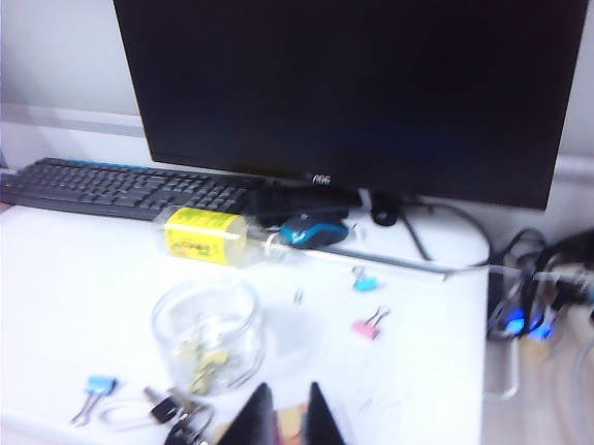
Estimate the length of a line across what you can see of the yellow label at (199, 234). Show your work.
True size ≈ 6.4 cm
Edge pixels: (196, 258), (203, 209)
Apparent size = √((203 − 196)² + (258 − 209)²) = 49 px
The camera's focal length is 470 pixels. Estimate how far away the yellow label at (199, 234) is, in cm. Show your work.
Depth = focal length × true size ÷ apparent size = 470 × 6.4 ÷ 49 = 61.4 cm
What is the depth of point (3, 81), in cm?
85.8
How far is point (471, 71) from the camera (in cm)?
48.7
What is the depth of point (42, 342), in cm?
50.4
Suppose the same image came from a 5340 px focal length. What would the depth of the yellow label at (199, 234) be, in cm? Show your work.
Depth = focal length × true size ÷ apparent size = 5340 × 6.4 ÷ 49 = 697.5 cm
